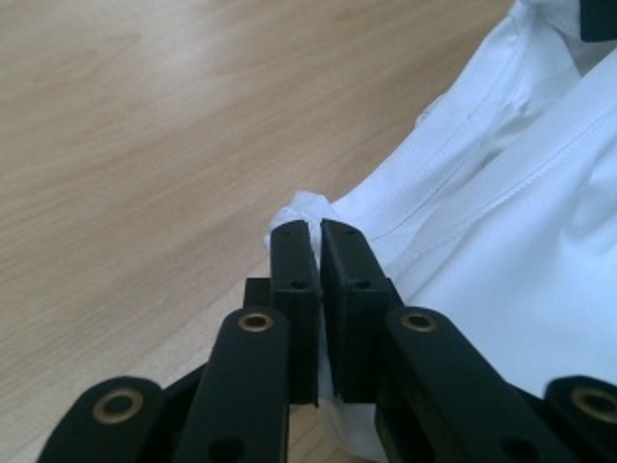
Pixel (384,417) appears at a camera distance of 8 cm.
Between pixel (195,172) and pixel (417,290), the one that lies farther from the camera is pixel (195,172).
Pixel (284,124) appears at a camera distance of 21 cm.
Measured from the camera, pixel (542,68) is 18 cm away.
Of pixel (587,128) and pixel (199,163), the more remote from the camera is pixel (199,163).
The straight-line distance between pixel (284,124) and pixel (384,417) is 16 cm.
